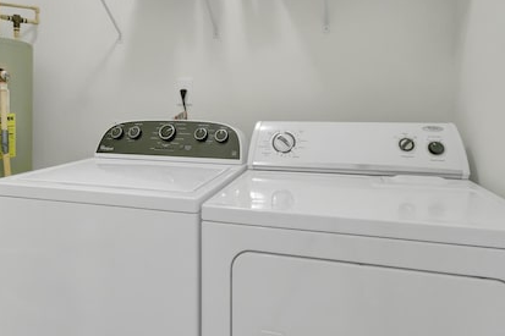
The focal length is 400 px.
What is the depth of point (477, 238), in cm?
78.0
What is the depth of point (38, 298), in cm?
102.3
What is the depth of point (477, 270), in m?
0.78
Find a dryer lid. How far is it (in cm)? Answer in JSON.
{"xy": [382, 210], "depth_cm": 88.6}
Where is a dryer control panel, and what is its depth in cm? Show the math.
Location: (361, 148)
Edges: (251, 146), (464, 150)
Size in the image = √((464 - 251)² + (150 - 146)²) = 213 px
Physical size ≈ 67.9 cm
Depth = focal length × physical size / size in the image = 400 × 67.9 / 213 = 127.5 cm
